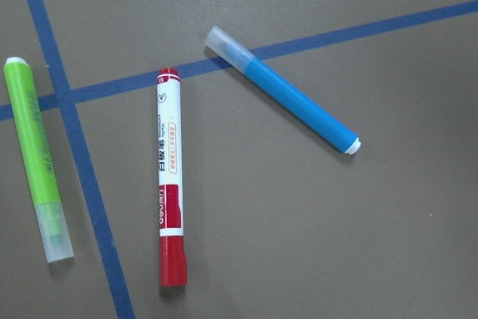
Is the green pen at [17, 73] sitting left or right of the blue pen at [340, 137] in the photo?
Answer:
Left
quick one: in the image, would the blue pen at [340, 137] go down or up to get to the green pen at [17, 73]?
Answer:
Up
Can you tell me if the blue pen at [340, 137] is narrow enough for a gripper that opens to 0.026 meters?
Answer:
Yes
